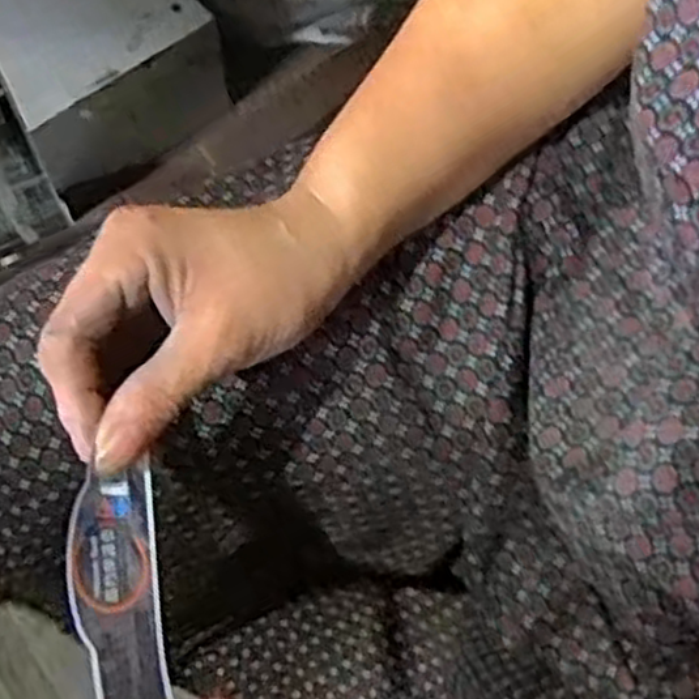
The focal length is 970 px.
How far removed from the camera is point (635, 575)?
1.182ft

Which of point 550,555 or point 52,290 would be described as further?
point 550,555

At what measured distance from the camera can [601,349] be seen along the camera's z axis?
373 millimetres

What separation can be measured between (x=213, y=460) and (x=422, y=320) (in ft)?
0.337

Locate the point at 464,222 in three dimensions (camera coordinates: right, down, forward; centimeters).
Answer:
(4.7, -5.4, 40.4)

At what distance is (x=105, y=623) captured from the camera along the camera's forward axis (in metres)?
0.304

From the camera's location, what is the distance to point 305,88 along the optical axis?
94.0 cm

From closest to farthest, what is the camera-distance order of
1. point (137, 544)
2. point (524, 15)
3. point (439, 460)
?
point (137, 544)
point (524, 15)
point (439, 460)

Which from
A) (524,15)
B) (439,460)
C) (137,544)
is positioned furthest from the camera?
(439,460)

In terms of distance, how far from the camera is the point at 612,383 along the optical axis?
37.0 cm

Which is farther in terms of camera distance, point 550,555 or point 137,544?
point 550,555

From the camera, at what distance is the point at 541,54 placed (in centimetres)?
37.8

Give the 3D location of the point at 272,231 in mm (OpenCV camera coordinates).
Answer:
(-28, -42, 339)

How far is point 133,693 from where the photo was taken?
0.980 ft

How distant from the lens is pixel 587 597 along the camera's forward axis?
415 millimetres

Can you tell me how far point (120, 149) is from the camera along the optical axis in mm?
1015

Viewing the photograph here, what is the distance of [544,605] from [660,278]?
0.146 meters

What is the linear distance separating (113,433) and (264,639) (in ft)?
1.111

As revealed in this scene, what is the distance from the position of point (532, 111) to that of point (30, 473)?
9.80 inches

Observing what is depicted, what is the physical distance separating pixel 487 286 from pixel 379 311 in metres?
0.046

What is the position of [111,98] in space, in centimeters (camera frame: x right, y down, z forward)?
(-23.8, -25.2, 93.9)

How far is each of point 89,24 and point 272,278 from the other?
0.739 meters
